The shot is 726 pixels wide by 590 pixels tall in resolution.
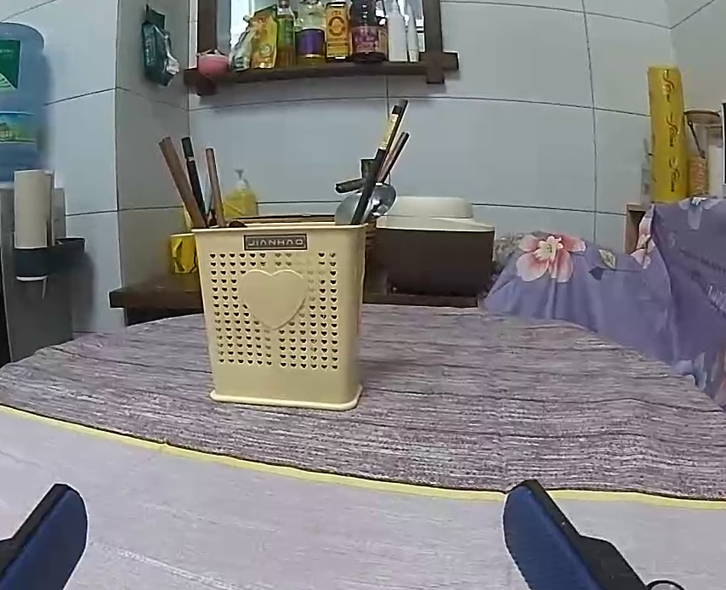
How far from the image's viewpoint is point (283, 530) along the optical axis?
26.2cm

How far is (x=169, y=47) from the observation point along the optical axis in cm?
120.4

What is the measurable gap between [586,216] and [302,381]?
3.963ft

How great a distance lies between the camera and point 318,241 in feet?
1.340

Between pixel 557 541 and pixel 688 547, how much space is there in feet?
0.733

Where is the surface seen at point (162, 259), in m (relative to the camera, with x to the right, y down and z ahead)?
(-0.530, -0.100, 1.323)

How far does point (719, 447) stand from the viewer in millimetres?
338

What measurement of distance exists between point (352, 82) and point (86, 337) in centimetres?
105.6

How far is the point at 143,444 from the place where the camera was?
0.355 m

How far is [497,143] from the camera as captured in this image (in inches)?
54.22

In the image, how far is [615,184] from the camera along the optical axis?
1.355m

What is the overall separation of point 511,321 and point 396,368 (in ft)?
0.859

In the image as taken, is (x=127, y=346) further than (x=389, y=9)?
No

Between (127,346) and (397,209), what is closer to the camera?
(127,346)

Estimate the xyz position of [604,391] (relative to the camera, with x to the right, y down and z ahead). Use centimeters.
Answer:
(23.4, 8.7, 45.9)

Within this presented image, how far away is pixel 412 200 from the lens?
3.131 feet

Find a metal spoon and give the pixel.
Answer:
[378, 201]

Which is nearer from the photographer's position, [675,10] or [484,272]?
[484,272]
